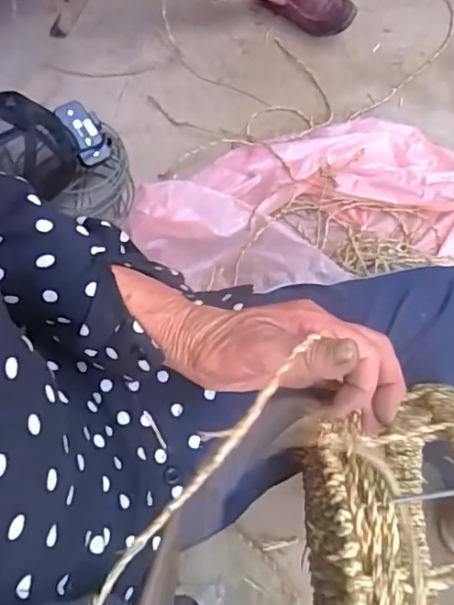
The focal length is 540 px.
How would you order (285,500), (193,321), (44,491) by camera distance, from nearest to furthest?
(44,491)
(193,321)
(285,500)

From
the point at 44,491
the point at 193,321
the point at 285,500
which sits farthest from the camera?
the point at 285,500

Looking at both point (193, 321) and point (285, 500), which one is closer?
point (193, 321)

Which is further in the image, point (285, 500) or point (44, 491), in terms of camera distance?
point (285, 500)

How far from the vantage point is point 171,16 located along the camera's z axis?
1.205 m

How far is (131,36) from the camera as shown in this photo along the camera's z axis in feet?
4.075

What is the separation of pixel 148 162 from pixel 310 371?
880mm

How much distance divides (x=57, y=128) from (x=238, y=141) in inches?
14.31

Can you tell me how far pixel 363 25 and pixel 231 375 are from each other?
1.152 m

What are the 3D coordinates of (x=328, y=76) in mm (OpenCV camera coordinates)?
(228, -500, 1150)

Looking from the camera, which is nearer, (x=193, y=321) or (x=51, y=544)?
(x=51, y=544)

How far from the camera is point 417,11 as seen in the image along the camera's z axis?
1161mm

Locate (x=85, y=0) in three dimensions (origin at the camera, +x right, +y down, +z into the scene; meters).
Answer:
(-0.307, -0.673, 1.189)

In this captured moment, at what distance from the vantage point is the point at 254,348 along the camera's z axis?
0.299m

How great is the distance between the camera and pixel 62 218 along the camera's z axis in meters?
0.347

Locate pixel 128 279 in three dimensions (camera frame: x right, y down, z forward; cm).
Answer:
(-5.9, -1.6, 34.4)

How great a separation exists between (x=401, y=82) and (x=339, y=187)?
32.6 centimetres

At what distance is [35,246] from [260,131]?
2.676 ft

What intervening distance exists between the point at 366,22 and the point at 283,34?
19.5 cm

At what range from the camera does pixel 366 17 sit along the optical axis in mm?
1189

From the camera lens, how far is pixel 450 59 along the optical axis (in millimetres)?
1104

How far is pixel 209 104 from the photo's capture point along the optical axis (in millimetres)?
1088

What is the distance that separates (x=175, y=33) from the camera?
1187 millimetres
